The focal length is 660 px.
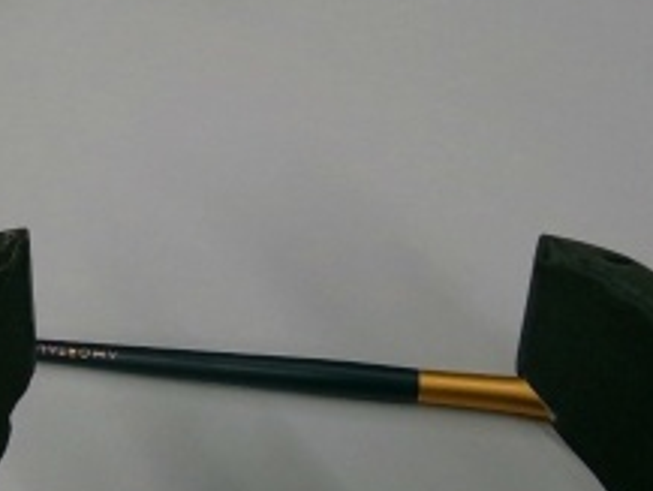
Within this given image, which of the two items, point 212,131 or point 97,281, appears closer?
point 97,281

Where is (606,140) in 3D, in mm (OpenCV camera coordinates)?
(84, -33, 216)

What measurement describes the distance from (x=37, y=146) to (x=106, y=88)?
0.035 metres

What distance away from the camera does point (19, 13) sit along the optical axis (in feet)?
0.824

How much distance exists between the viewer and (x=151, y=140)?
20.8cm

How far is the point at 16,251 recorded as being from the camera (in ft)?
0.273

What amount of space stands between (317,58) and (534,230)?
98mm

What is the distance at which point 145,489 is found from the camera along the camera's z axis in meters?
0.142

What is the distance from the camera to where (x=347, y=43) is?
242 mm

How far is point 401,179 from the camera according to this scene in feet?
0.663

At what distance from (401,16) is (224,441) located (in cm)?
17.6

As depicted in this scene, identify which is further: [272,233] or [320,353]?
[272,233]

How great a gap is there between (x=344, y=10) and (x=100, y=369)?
169mm

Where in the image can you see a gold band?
(473, 393)

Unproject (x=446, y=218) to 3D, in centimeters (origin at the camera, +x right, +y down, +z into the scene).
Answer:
(3.3, -0.8, 19.3)

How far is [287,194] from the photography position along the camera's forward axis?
7.72 inches

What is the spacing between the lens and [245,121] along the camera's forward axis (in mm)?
215

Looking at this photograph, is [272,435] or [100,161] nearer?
[272,435]
